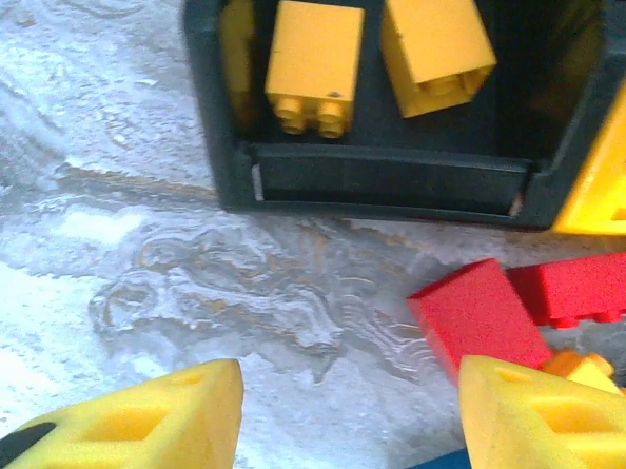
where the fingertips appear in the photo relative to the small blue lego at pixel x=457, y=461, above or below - Above
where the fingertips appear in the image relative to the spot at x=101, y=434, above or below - Above
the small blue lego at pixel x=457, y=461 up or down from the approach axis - Down
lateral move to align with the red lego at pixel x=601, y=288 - Right: 89 mm
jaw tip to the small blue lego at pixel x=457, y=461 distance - 93 mm
